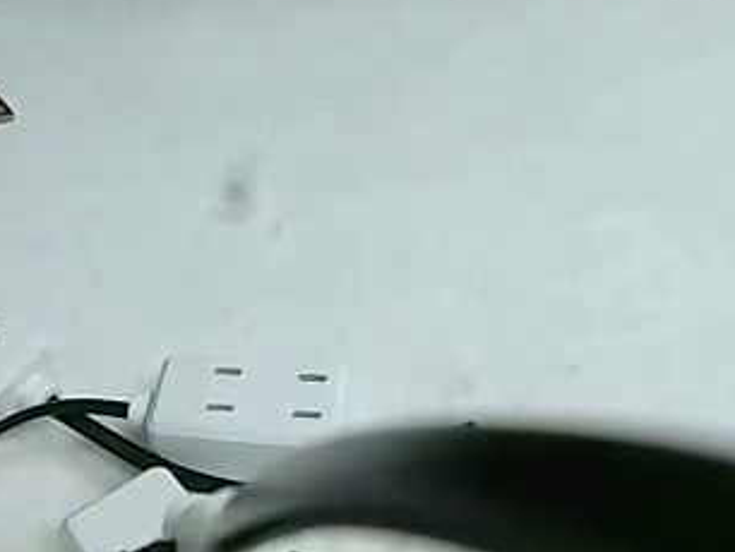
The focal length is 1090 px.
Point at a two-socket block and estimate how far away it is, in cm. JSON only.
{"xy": [246, 399], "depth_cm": 27.4}
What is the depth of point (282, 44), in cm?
40.3
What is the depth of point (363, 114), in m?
0.37
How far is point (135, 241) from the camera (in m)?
0.34
